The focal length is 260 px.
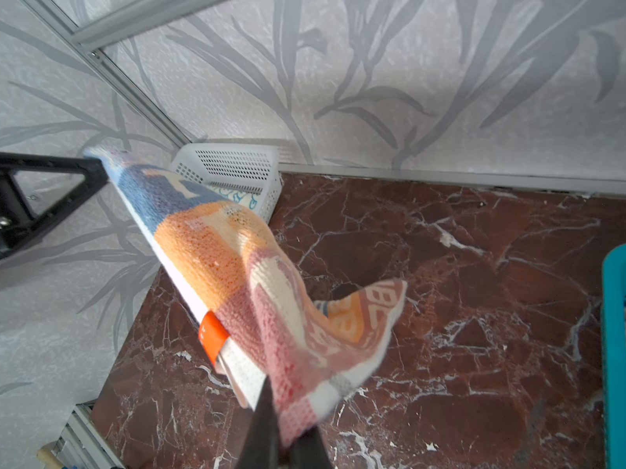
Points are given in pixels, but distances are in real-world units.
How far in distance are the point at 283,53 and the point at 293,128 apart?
0.166 meters

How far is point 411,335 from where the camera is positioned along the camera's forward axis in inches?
17.65

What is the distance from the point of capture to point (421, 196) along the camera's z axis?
21.01 inches

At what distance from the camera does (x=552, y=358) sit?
0.389 m

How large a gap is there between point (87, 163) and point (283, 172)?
1.709 feet

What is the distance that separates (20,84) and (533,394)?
97.8 cm

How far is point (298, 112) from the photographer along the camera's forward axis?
1.773 ft

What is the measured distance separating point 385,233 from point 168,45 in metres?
0.538

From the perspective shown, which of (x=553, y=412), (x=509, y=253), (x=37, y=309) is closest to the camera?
(x=553, y=412)

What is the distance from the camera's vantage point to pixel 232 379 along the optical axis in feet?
0.339

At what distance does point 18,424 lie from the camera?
518 millimetres

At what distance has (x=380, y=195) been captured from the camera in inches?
22.15

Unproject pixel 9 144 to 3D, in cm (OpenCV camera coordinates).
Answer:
(-59.5, -16.8, 44.8)

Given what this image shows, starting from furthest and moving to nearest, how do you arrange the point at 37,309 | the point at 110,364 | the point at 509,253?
the point at 110,364 > the point at 37,309 > the point at 509,253

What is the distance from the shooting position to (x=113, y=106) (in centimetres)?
59.5

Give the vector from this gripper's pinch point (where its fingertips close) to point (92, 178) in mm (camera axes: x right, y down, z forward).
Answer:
(-156, -91, 90)

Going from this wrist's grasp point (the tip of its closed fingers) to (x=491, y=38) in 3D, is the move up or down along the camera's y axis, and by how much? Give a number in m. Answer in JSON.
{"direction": "up", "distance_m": 0.268}

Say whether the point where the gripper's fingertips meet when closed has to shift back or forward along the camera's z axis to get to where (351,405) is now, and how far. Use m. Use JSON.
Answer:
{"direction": "forward", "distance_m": 0.342}

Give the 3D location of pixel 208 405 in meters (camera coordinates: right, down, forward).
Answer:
(-0.212, 0.323, 0.508)

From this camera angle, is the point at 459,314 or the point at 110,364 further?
the point at 110,364

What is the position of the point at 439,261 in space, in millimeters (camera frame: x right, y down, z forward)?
(210, 43, 478)

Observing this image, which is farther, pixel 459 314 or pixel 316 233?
pixel 316 233

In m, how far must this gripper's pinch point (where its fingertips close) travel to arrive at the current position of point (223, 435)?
0.515

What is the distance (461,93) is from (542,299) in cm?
29.7

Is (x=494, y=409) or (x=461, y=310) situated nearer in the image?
(x=494, y=409)

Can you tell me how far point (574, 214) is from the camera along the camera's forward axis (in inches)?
17.55

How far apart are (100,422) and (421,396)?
71.9cm
